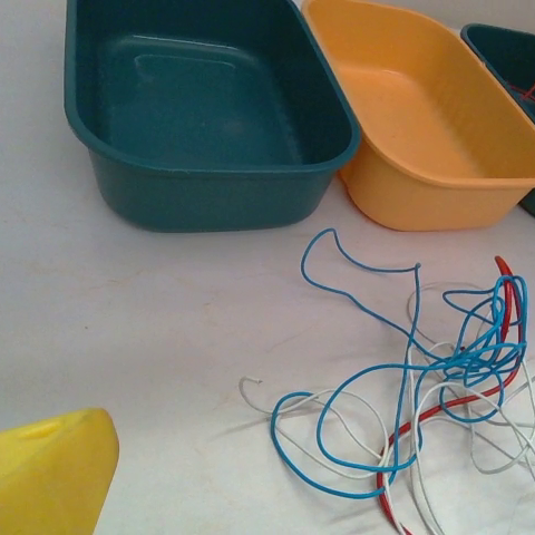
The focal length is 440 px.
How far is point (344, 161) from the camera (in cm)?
25.4
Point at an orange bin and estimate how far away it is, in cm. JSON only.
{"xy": [451, 153], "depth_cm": 40.8}
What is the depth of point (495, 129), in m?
0.379
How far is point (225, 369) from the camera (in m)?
0.227
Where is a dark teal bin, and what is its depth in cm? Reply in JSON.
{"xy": [208, 110], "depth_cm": 34.5}
